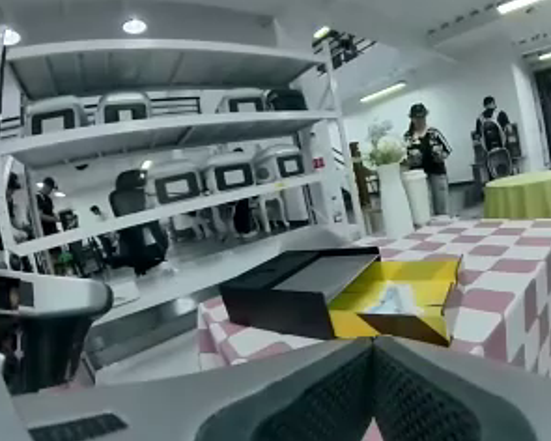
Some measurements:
Is the spot at pixel (141, 227) nearer than 6.3 m to the camera or not? Reply YES or NO.
Answer:
YES
Tell me if the spot at pixel (131, 114) is beyond 3.3 m from the camera. Reply YES or NO.
Answer:
NO
What's the distance to the spot at pixel (230, 187) from the camera position?
Answer:
Around 1.80 m
Need depth of the spot at pixel (225, 107) from the camera.
Answer:
Around 1.82 m
Find the distance between the spot at pixel (434, 342) and the camera.
Answer:
Around 0.30 m
Which has the larger depth value, the spot at pixel (540, 101) or the spot at pixel (264, 284)?
Answer:
The spot at pixel (540, 101)
